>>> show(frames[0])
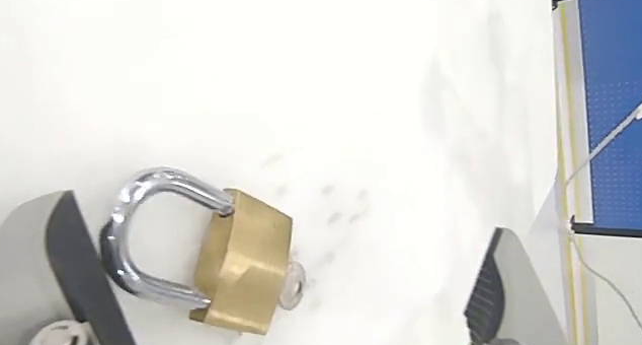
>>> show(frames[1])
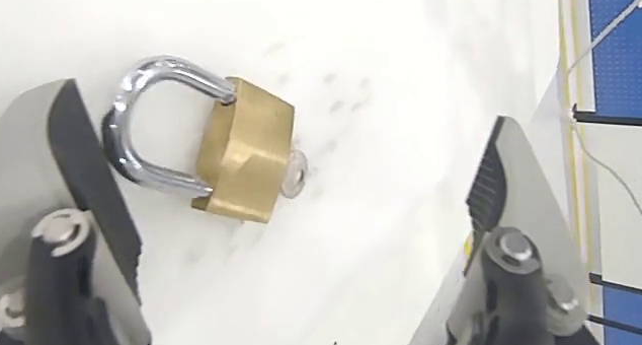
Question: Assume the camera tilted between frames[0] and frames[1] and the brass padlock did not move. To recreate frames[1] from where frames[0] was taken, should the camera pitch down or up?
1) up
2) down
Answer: 2

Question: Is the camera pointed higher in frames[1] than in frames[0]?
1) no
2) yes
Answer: 1

